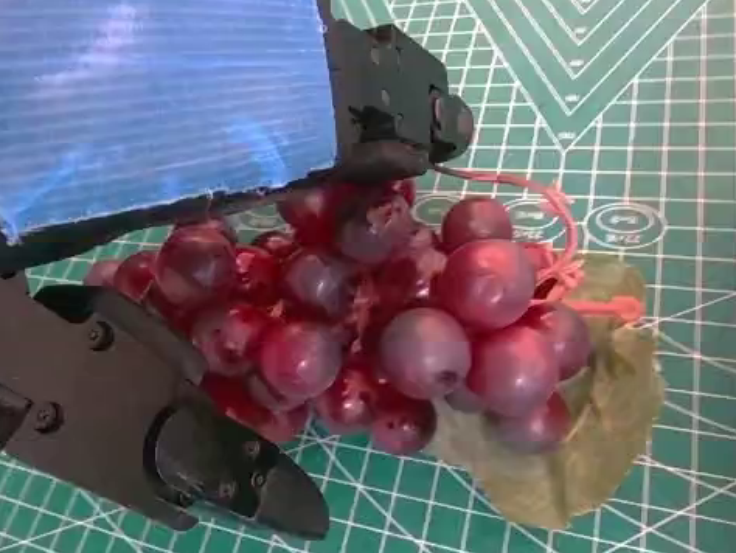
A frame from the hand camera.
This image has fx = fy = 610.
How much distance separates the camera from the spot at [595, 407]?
around 14cm

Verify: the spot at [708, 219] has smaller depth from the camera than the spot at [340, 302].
no

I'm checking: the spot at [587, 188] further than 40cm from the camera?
no

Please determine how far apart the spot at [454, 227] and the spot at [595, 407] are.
around 5cm

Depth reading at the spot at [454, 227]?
around 15cm

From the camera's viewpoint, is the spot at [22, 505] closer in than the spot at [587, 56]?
yes

